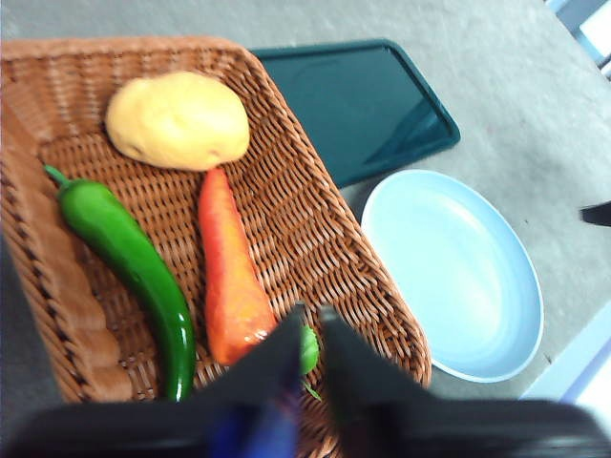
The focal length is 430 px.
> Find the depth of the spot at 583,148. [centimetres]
The camera is 66.1 centimetres from the spot at 583,148.
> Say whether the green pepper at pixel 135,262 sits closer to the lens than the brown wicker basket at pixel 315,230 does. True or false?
True
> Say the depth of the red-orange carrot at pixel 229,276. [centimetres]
Approximately 26.8 centimetres.
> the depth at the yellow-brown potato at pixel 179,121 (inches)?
The depth is 10.9 inches.
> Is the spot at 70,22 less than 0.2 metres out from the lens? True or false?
False
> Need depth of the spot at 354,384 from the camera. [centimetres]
Looks like 8.4 centimetres.
